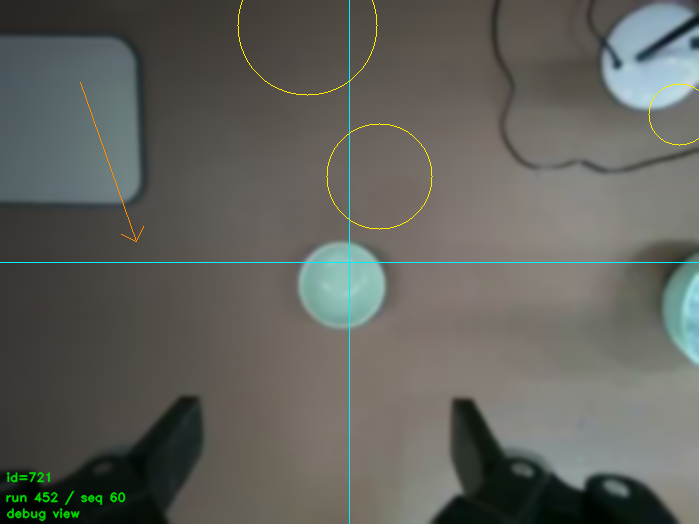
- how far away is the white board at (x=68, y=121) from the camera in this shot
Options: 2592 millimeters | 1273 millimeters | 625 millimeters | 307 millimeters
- 625 millimeters
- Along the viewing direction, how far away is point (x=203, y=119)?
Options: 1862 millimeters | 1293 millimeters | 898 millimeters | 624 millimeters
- 624 millimeters
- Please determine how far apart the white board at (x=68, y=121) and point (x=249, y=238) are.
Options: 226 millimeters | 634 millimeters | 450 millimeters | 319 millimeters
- 319 millimeters
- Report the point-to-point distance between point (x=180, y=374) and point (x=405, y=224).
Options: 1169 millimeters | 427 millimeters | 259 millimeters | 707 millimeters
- 427 millimeters
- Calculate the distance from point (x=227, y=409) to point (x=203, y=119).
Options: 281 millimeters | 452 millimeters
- 452 millimeters
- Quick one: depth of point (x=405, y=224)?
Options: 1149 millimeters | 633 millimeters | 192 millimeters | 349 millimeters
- 633 millimeters
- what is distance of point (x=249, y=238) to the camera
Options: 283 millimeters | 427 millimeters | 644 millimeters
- 644 millimeters
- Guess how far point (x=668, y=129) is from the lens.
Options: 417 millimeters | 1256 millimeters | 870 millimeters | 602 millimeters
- 602 millimeters
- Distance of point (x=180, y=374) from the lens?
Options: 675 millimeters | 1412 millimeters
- 675 millimeters
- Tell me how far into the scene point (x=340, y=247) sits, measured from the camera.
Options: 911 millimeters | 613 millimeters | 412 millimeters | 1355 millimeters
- 613 millimeters
